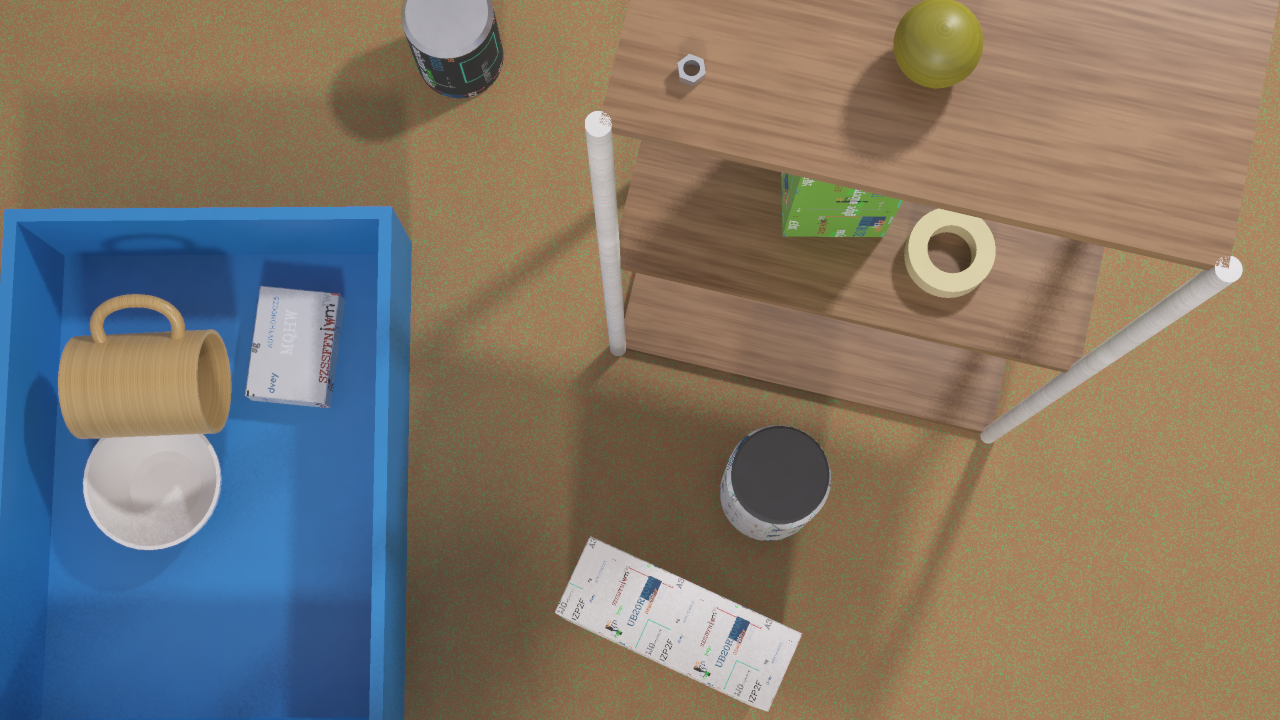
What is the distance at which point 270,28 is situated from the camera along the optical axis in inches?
60.67

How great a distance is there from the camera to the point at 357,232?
1430mm

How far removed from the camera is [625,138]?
1523mm

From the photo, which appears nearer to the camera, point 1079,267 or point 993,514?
point 1079,267

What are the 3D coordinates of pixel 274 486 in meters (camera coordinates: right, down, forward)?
(-0.299, 0.104, 1.470)

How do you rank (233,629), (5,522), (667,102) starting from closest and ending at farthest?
(667,102), (5,522), (233,629)

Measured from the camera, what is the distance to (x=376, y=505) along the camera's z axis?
135.0 cm

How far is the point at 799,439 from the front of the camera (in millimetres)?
1332

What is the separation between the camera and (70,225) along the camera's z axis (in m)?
1.40

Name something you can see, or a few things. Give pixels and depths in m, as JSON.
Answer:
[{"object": "box", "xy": [295, 347], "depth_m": 1.461}, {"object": "ball", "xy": [938, 43], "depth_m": 0.845}]

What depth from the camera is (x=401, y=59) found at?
153.6cm

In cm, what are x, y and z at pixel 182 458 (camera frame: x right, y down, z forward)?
(-37.4, 8.1, 147.0)

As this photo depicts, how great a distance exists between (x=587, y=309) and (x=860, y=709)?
395 millimetres

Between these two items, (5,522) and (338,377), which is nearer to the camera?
(5,522)

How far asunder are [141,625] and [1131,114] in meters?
0.92

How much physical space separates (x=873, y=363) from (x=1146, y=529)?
259mm

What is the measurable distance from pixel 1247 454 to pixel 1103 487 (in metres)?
0.12

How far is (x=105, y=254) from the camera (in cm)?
150.0
